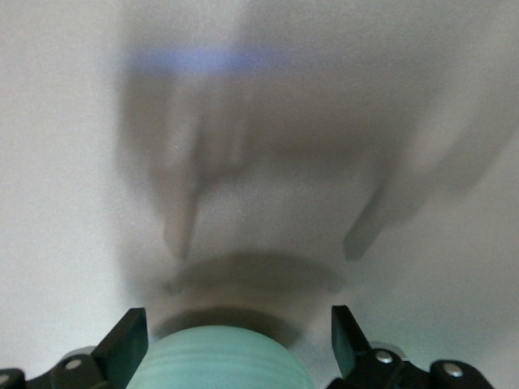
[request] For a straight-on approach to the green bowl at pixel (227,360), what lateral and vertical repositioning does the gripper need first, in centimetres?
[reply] 0.6 to the left / 2.0 down
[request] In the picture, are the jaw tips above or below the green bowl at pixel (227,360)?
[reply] above
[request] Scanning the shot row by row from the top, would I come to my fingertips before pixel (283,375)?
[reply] yes
